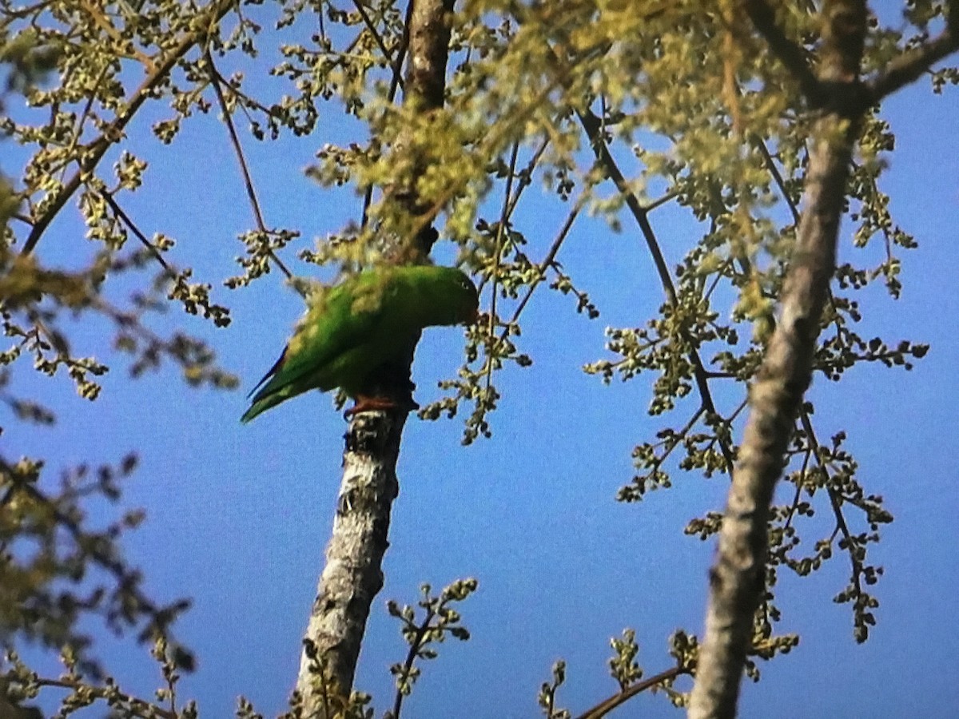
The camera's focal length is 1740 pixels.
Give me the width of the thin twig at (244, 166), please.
4 mm
